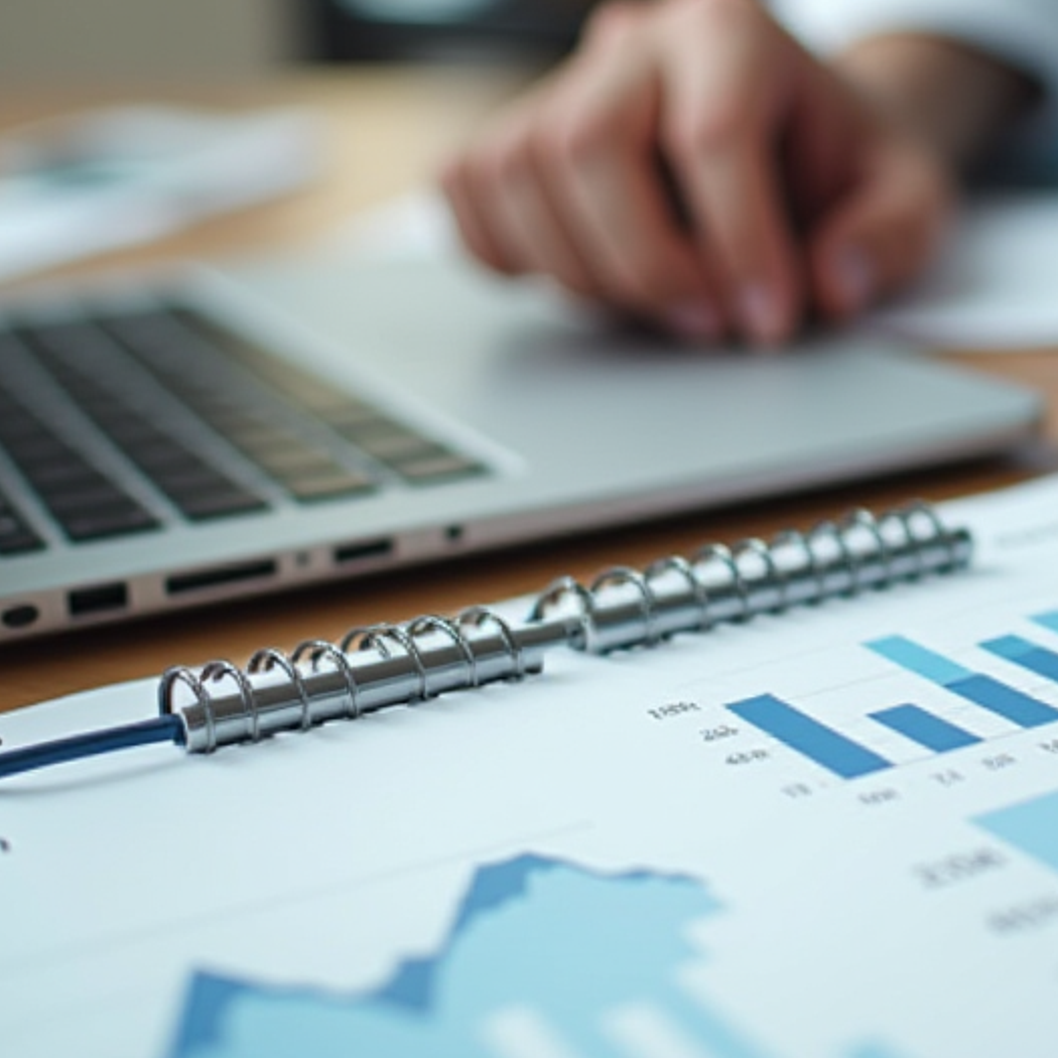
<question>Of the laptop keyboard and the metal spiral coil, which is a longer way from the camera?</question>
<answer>laptop keyboard</answer>
